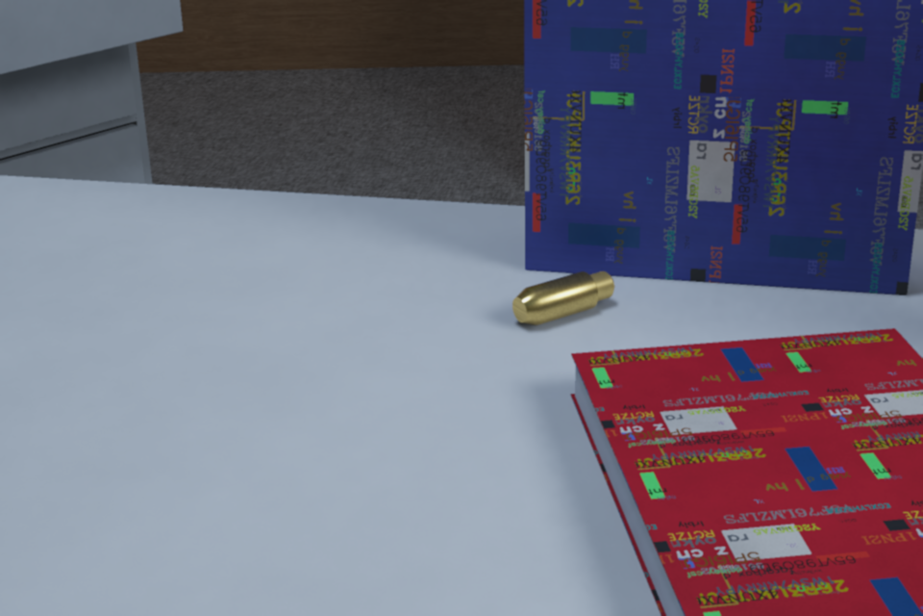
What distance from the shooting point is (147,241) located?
0.812 meters

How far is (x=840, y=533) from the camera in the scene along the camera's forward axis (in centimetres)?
50.3

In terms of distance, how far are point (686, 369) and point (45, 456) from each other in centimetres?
27.1

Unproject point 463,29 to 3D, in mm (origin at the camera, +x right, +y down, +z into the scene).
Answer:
(6, -664, 3460)

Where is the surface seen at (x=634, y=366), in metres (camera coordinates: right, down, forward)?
(0.074, 0.025, 0.619)

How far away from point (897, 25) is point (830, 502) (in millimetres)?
260

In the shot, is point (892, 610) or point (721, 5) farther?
point (721, 5)

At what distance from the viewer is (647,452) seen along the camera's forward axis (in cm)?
55.4

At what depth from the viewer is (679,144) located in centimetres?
71.7

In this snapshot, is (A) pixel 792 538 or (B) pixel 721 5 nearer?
(A) pixel 792 538

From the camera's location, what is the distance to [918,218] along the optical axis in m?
2.560

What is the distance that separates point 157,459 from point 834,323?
1.070ft

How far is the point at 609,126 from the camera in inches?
28.38

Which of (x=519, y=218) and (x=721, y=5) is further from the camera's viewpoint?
(x=519, y=218)

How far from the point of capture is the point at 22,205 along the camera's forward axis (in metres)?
0.867

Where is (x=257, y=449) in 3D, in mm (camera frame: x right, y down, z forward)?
(-85, 59, 603)

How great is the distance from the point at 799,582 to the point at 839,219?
0.931 ft

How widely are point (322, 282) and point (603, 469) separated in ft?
0.756

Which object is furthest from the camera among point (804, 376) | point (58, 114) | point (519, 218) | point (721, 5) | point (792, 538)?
point (58, 114)

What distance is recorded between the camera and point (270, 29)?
3.458m

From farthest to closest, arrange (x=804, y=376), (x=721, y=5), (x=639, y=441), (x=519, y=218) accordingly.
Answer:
(x=519, y=218) > (x=721, y=5) > (x=804, y=376) > (x=639, y=441)

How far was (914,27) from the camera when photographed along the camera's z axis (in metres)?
0.670

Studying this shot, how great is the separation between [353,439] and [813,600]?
0.216 metres
